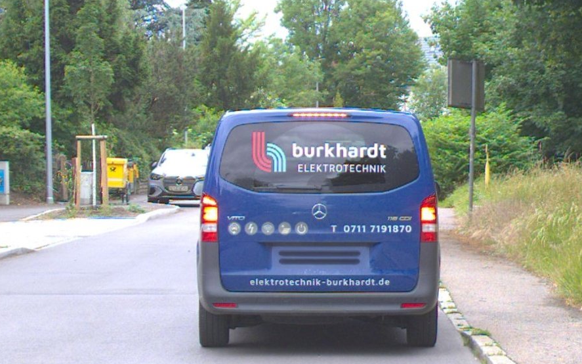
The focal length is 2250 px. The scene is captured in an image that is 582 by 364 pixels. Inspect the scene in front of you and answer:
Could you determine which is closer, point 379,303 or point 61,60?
point 379,303

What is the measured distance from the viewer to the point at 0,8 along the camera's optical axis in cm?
6795

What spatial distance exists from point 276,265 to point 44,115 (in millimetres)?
45393

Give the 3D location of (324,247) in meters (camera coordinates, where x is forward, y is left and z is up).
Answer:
(16.31, -0.24, -0.47)

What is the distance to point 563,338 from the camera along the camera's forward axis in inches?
695

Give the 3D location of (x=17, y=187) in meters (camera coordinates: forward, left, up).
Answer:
(59.19, 7.18, -0.15)

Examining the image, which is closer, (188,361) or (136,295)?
(188,361)

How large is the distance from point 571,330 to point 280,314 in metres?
3.77

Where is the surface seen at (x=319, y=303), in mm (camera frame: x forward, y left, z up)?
(16309, -207, -873)

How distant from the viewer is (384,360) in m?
16.6

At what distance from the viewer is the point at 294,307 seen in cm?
1627

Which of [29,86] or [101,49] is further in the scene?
[29,86]

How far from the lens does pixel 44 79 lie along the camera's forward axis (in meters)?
62.2

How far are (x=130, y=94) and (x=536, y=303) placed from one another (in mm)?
43488

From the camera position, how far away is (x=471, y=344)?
58.6 ft

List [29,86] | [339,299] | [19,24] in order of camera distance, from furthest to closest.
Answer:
[19,24]
[29,86]
[339,299]

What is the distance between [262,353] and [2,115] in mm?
44386

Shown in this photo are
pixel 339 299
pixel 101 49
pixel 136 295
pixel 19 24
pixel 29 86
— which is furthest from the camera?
pixel 19 24

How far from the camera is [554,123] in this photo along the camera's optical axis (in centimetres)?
7322

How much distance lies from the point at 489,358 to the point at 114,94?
1484 inches

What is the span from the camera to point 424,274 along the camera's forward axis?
1630cm

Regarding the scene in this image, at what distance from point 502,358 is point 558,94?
54814mm

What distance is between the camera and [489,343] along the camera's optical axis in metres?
17.6
